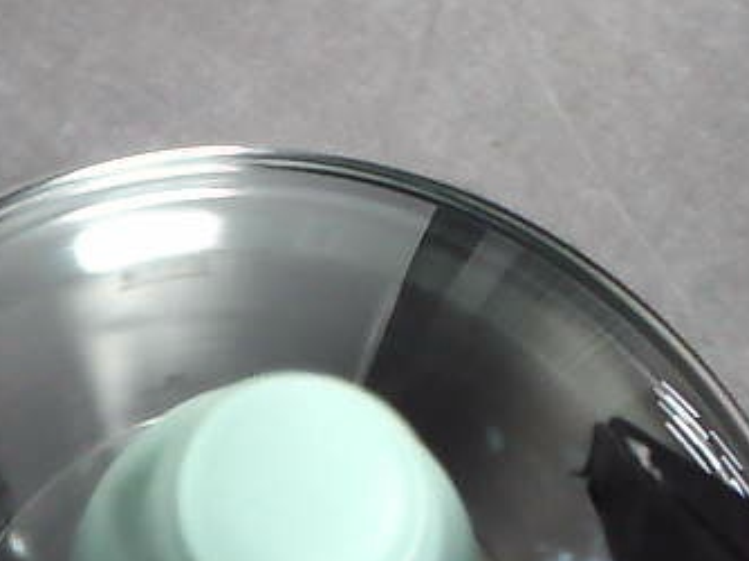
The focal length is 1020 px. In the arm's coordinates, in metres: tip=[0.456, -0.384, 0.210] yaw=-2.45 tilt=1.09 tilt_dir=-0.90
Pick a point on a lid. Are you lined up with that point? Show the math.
Lid: at (115, 290)
Spot straight below the gripper: (296, 456)
Error right in the image: about -0.030 m
Error up in the image: about 0.051 m
Image right, in the arm's axes = (cos(yaw), sin(yaw)) = (cos(-2.45), sin(-2.45)) = (-0.770, -0.638)
Image up, in the arm's axes = (-sin(yaw), cos(yaw)) = (0.638, -0.770)
Move = error right * image right + error up * image up = -0.030 * (-0.770, -0.638) + 0.051 * (0.638, -0.770) = (0.056, -0.020) m
Goal = tip + move = (0.456, -0.384) + (0.056, -0.020) = (0.512, -0.404) m
Distance to move = sqrt(0.056^2 + (-0.020)^2) = 0.059 m
Lined up (within 0.02 m)? 0.059 >= 0.02, so no
